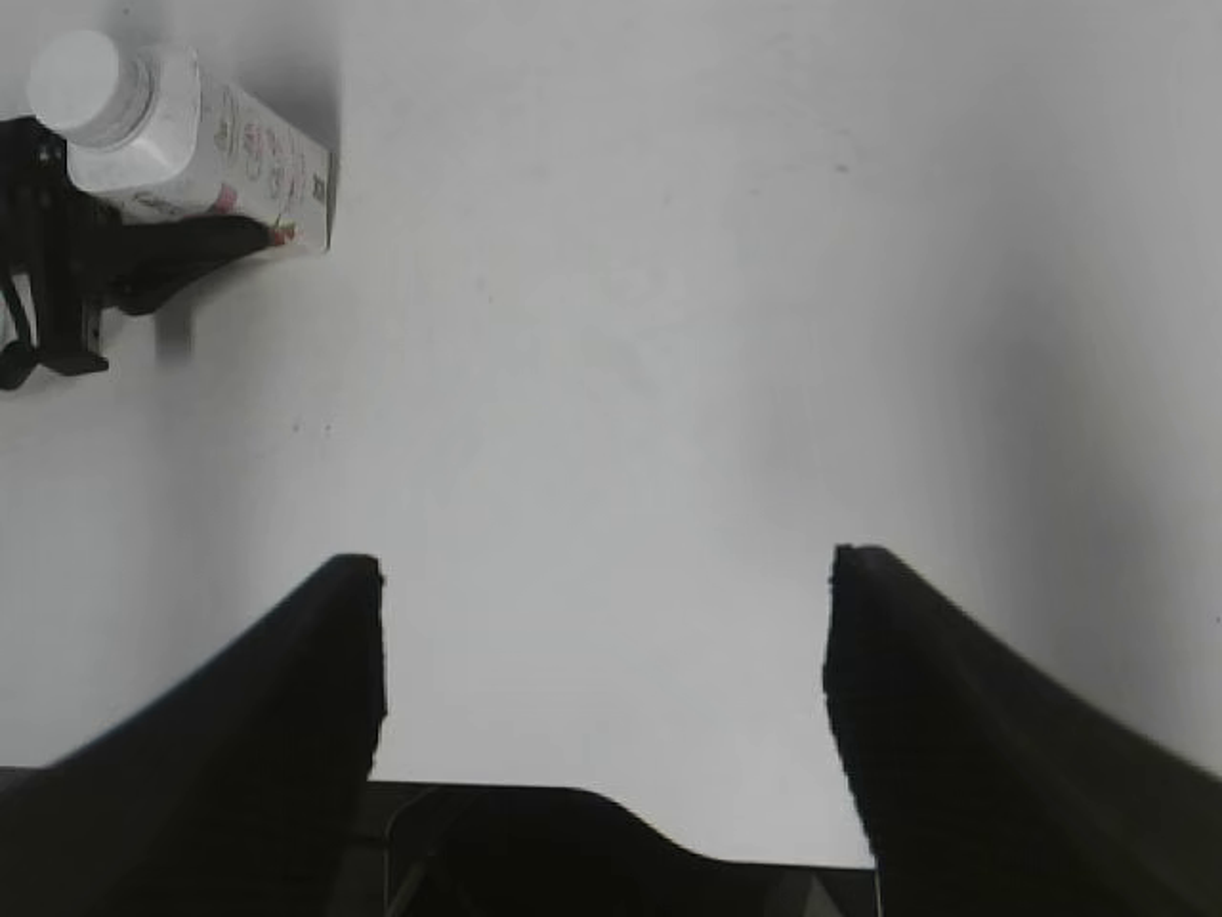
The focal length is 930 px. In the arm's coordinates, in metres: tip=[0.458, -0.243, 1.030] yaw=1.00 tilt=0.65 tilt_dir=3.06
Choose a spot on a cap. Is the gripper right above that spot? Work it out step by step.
Cap: pixel (79, 79)
Spot straight below the gripper: (814, 571)
Offset right in the image ≈ -0.232 m
Offset up in the image ≈ 0.173 m
Image right, in the arm's axes = (cos(yaw), sin(yaw)) = (cos(1.00), sin(1.00)) = (0.540, 0.841)
Image up, in the arm's axes = (-sin(yaw), cos(yaw)) = (-0.841, 0.540)
Move = offset right × image right + offset up × image up = -0.232 × (0.540, 0.841) + 0.173 × (-0.841, 0.540) = (-0.271, -0.102) m
Target = tip + move = (0.458, -0.243) + (-0.271, -0.102) = (0.187, -0.345) m
Distance to move = √((-0.271)² + (-0.102)²) = 0.290 m
Lined up (within 0.02 m)? 0.290 ≥ 0.02, so no
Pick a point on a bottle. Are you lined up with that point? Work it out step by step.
Bottle: pixel (201, 132)
Spot straight below the gripper: (814, 571)
Offset right in the image ≈ -0.204 m
Offset up in the image ≈ 0.162 m
Image right, in the arm's axes = (cos(yaw), sin(yaw)) = (cos(1.00), sin(1.00)) = (0.540, 0.841)
Image up, in the arm's axes = (-sin(yaw), cos(yaw)) = (-0.841, 0.540)
Move = offset right × image right + offset up × image up = -0.204 × (0.540, 0.841) + 0.162 × (-0.841, 0.540) = (-0.246, -0.084) m
Target = tip + move = (0.458, -0.243) + (-0.246, -0.084) = (0.212, -0.327) m
Distance to move = √((-0.246)² + (-0.084)²) = 0.260 m
Lined up (within 0.02 m)? 0.260 ≥ 0.02, so no
